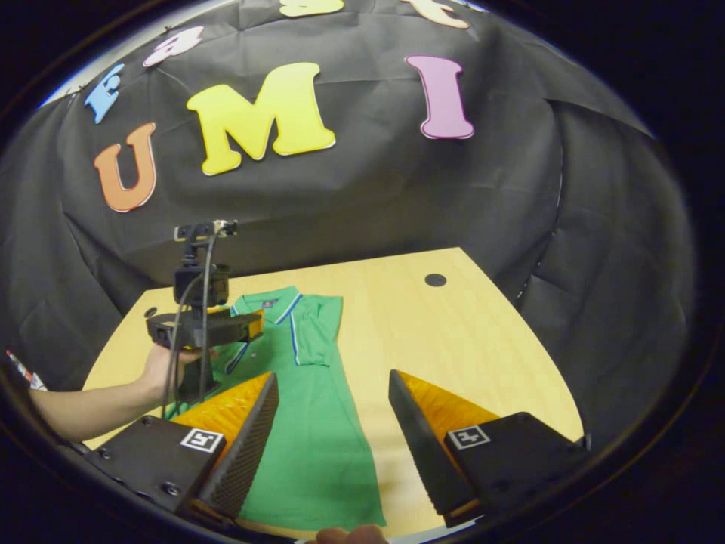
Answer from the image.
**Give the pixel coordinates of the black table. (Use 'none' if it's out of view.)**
none

